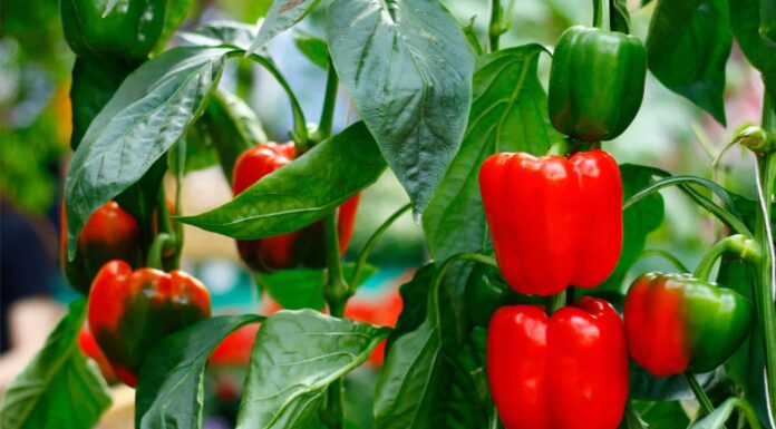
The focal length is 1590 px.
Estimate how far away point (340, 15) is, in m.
0.957
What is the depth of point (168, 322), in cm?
116.3
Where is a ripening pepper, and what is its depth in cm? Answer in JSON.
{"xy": [553, 218], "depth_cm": 95.5}
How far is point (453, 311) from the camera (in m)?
1.078
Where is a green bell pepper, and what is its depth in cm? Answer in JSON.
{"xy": [595, 83], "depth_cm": 94.0}
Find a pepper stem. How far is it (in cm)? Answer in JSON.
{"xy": [724, 247], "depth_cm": 95.1}
